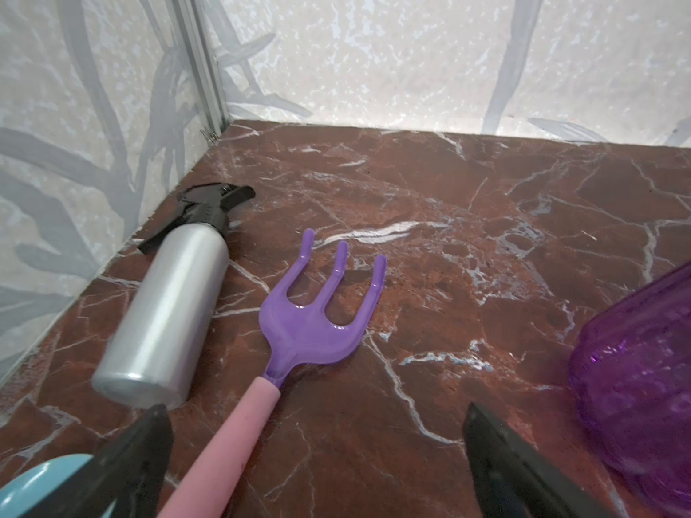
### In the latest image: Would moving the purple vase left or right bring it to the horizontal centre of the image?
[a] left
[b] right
a

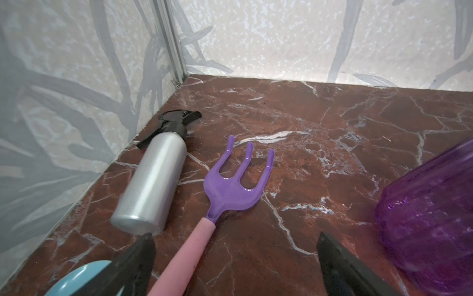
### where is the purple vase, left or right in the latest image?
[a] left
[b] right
b

